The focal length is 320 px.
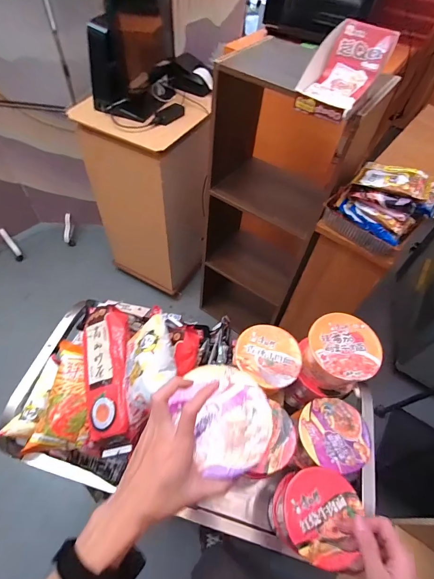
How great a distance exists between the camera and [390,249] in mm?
759

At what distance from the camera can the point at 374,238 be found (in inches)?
30.56

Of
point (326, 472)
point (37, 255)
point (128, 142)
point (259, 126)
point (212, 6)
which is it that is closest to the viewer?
point (326, 472)

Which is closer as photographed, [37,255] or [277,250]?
[277,250]

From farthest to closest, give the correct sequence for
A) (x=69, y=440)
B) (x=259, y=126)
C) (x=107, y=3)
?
(x=259, y=126), (x=107, y=3), (x=69, y=440)

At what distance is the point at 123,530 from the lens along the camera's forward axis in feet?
1.01

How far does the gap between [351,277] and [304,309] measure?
0.24 metres

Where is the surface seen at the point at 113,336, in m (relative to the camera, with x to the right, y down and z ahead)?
(-0.212, 0.095, 0.654)

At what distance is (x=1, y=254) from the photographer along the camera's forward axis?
173.4 centimetres

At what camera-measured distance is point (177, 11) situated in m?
1.20

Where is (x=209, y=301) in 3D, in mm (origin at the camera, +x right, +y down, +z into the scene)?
(-35, 58, 1595)

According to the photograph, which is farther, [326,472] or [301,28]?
[301,28]

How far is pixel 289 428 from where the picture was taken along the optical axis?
0.59m

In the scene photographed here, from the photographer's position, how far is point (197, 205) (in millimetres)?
1289

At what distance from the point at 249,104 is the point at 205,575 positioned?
1.44m

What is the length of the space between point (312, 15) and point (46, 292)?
185.8cm

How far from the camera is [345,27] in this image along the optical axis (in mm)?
675

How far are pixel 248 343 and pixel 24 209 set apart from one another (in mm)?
1573

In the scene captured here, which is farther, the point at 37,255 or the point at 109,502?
the point at 37,255

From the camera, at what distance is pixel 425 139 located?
116.7cm

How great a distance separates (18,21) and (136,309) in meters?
1.18

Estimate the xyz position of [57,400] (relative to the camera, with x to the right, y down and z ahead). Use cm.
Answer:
(-31.1, 21.6, 62.4)

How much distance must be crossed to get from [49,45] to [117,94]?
17.97 inches
